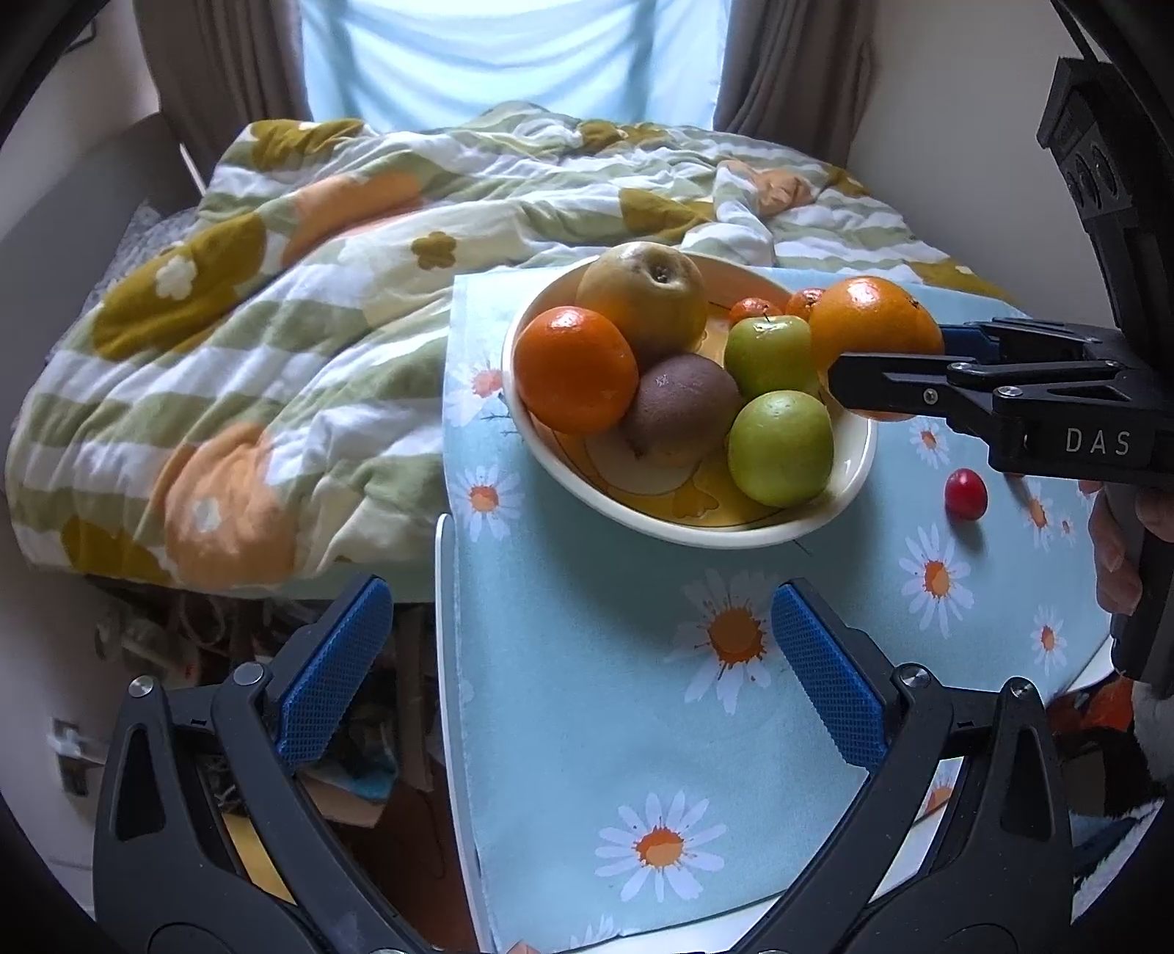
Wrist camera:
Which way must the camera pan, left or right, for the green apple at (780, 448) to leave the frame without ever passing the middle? left
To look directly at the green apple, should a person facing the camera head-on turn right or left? left
